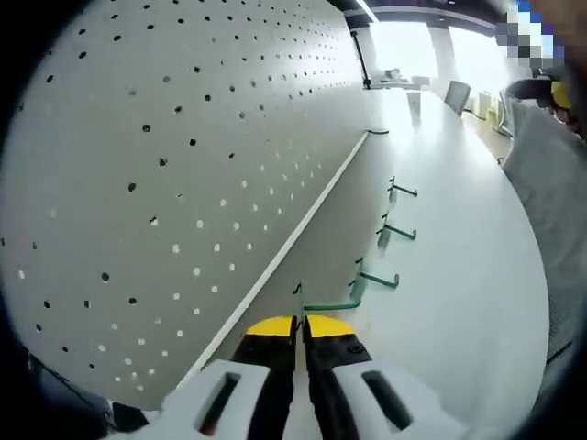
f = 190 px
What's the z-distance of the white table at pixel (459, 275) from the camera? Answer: around 0.14 meters
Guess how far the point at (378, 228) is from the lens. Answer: around 0.22 meters
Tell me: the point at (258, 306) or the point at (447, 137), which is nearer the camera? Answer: the point at (258, 306)
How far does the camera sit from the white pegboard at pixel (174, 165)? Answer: around 0.10 meters
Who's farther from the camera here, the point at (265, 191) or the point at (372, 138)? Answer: the point at (372, 138)
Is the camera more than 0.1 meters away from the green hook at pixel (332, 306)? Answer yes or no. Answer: yes
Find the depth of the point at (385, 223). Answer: around 0.22 meters
